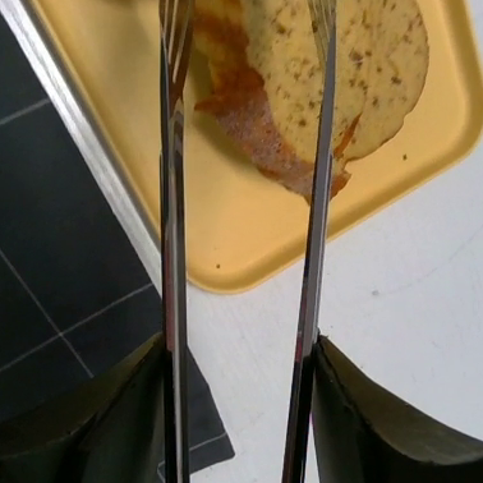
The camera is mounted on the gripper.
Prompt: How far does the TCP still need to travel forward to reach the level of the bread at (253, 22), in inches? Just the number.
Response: 5.2

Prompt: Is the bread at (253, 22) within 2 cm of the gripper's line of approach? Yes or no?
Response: No

